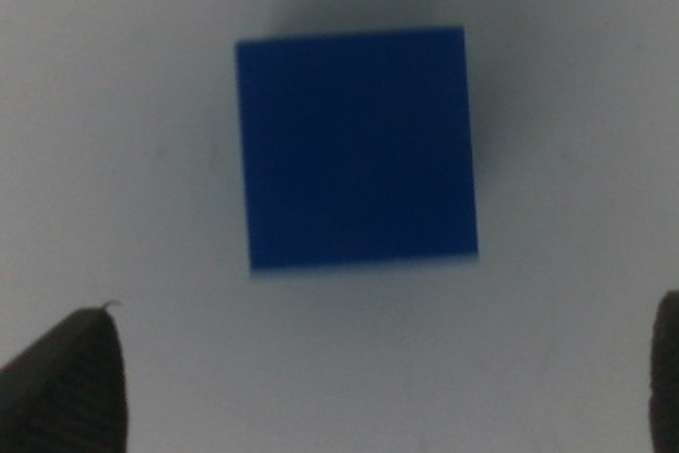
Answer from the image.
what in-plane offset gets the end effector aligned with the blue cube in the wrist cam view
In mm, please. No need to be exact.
5mm left; 13mm up

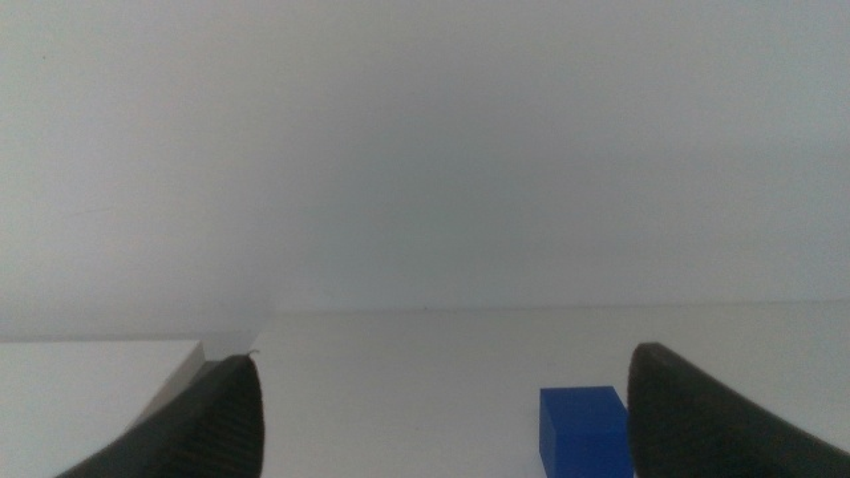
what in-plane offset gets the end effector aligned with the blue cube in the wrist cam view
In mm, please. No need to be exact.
97mm right; 168mm down

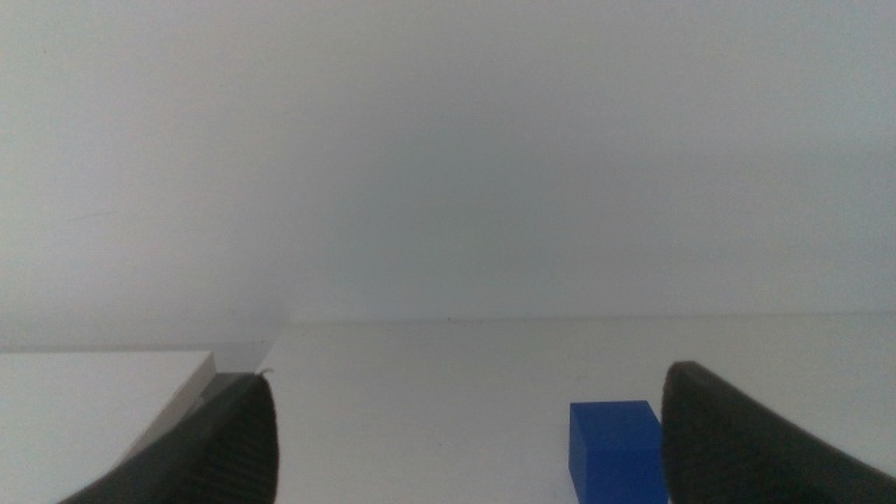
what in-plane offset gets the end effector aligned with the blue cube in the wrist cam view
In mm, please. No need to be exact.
97mm right; 163mm down

